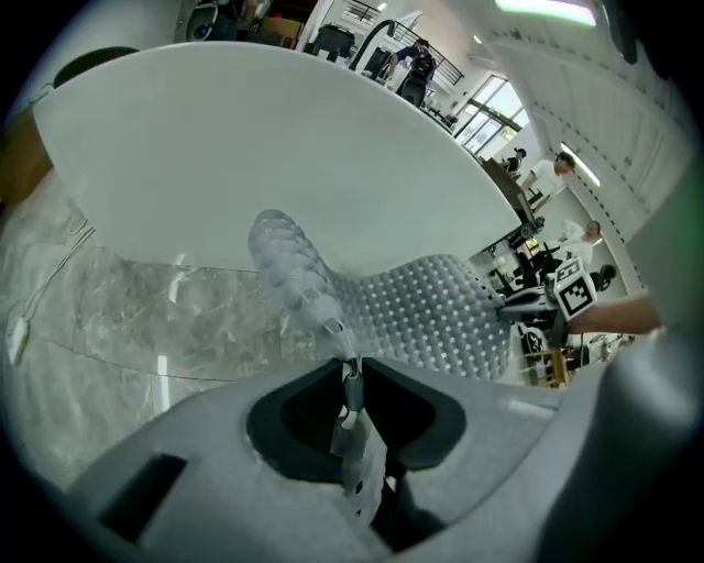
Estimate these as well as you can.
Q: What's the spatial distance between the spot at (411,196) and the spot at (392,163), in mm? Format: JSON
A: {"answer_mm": 101}
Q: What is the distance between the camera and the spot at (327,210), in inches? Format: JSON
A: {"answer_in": 14.0}
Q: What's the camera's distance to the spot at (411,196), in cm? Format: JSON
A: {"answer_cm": 34.1}
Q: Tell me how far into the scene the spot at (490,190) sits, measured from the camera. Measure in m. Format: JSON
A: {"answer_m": 0.326}
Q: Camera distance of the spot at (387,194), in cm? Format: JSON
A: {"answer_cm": 33.2}
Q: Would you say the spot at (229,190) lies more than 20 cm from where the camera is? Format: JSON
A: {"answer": true}
